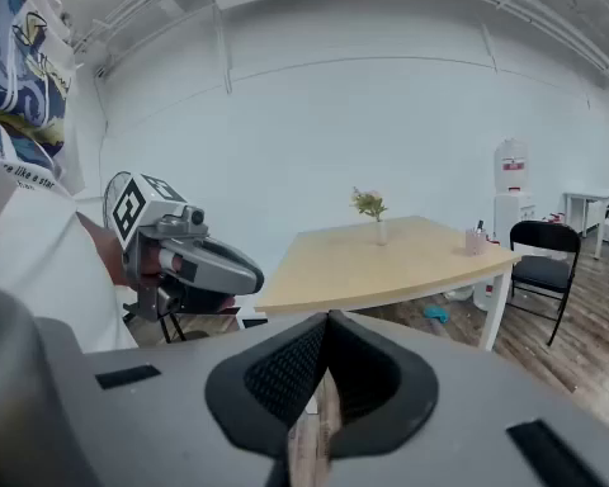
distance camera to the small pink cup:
561 millimetres
